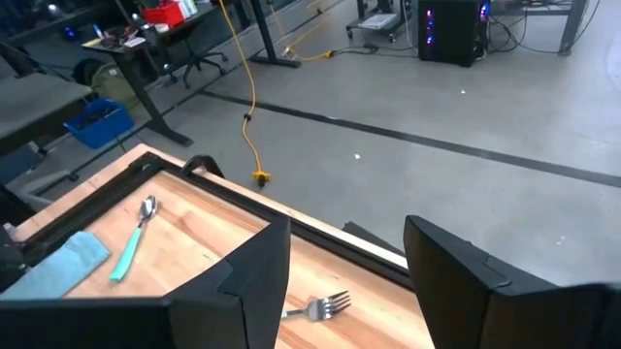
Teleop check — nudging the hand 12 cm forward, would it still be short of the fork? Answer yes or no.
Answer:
yes
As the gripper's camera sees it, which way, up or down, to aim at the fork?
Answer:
down
